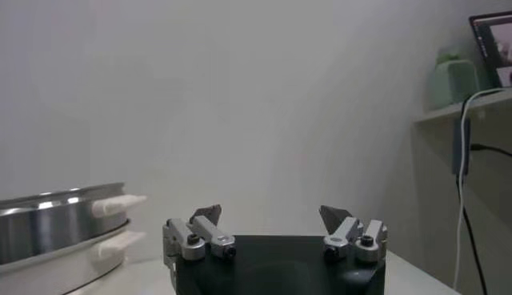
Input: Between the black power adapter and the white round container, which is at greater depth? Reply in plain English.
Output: Measured from the camera, the farther of the black power adapter and the white round container is the black power adapter.
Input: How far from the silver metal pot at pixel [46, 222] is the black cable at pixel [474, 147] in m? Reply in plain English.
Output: The direct distance between the black cable at pixel [474, 147] and the silver metal pot at pixel [46, 222] works out to 0.786 meters.
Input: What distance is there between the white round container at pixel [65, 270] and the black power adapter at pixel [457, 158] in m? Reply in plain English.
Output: A string stretched from the white round container at pixel [65, 270] to the black power adapter at pixel [457, 158] would measure 0.734 meters.
